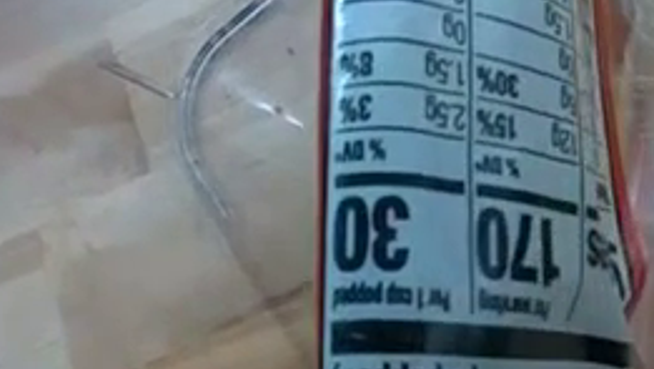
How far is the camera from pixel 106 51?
22.7 centimetres

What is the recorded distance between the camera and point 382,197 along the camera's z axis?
68mm

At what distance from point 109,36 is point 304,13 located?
53mm

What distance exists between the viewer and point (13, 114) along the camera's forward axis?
0.23m

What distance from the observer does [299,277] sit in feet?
0.63

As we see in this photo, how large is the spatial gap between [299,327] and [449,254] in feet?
0.41

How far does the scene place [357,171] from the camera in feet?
0.23

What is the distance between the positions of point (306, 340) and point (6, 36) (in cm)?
11.8

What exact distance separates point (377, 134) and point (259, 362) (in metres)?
0.13

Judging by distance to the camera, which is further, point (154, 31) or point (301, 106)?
point (154, 31)

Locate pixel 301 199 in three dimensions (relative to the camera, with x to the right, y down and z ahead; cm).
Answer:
(-0.5, 0.4, 19.7)

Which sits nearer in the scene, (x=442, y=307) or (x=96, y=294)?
(x=442, y=307)

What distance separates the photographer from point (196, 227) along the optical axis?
206 millimetres

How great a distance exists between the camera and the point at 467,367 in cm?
6.6

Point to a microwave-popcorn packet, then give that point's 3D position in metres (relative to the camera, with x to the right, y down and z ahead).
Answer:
(464, 197), at (0.012, 0.001, 0.069)

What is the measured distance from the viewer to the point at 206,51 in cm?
21.6

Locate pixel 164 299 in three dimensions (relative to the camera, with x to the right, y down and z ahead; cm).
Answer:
(-3.8, 2.8, 20.5)

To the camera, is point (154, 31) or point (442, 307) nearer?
point (442, 307)
